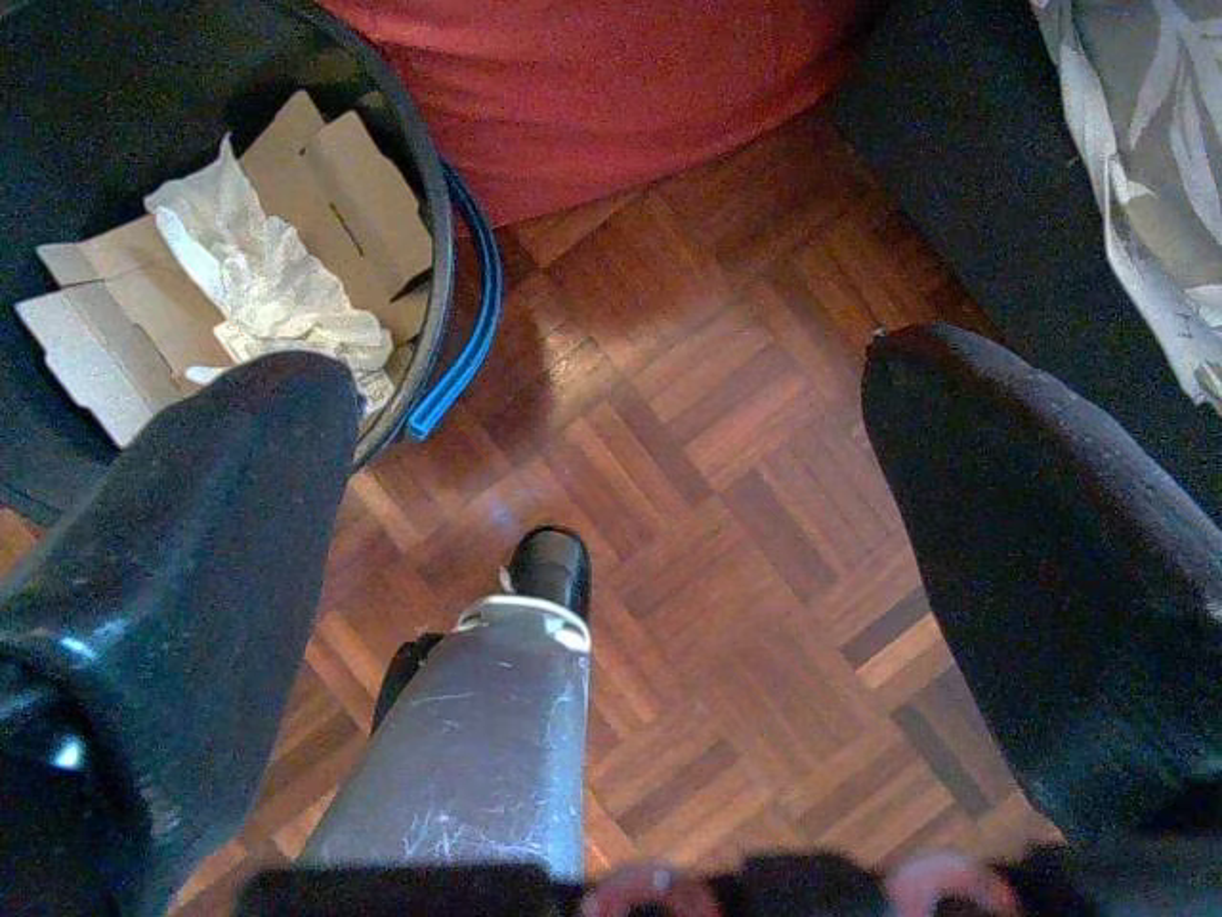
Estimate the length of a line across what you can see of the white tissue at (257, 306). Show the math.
Real size: about 8.1 cm
Endpoints: (219, 338), (316, 258)
Apparent size = sqrt((316 - 219)^2 + (338 - 258)^2) = 126 px
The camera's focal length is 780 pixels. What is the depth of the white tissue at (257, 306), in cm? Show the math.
Depth = focal length * real size / apparent size = 780 * 8.1 / 126 = 50.1 cm
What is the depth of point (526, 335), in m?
0.646
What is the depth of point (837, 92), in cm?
58.6
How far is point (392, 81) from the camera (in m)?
0.381
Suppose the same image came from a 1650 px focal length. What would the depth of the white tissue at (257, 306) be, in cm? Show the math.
Depth = focal length * real size / apparent size = 1650 * 8.1 / 126 = 106.1 cm
